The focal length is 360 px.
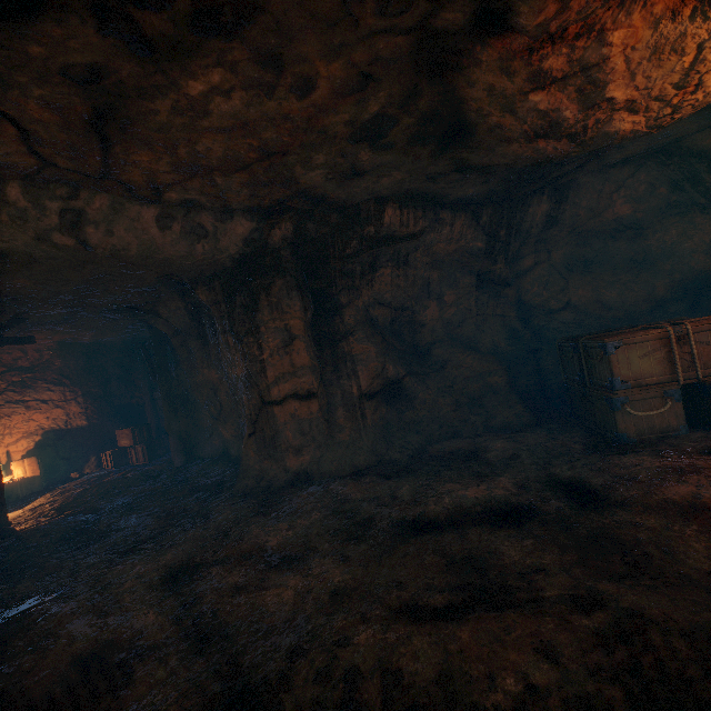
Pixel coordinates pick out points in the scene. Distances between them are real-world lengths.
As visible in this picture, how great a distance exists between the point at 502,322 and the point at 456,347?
1801 millimetres

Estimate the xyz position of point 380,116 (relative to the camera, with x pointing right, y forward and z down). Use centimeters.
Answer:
(32, 458, -308)

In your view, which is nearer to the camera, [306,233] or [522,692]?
[522,692]

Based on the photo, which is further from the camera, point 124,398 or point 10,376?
point 124,398

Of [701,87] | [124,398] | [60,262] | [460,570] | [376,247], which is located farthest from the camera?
[124,398]

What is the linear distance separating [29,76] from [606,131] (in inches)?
256

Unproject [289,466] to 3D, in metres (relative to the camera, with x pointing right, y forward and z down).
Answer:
(-1.25, 6.74, 2.10)

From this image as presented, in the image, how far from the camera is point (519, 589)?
9.61 ft

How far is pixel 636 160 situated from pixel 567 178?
4.37 feet

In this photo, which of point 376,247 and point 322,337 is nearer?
point 376,247

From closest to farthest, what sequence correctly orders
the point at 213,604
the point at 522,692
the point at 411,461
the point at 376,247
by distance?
the point at 522,692
the point at 213,604
the point at 411,461
the point at 376,247

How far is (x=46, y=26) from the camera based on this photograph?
2.75 m

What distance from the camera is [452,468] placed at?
614 centimetres

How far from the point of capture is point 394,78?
4.02 meters

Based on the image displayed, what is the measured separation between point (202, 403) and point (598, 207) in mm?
11256

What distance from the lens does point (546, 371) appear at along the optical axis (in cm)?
940

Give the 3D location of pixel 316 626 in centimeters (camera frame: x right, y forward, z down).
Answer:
(-33, 294, 224)

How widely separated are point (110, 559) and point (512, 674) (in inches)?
209

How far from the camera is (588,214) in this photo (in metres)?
8.48

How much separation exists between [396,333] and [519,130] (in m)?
5.60

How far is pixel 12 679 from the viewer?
2955 millimetres

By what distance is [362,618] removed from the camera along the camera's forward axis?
2.92 m

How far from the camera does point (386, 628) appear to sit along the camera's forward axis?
8.88ft
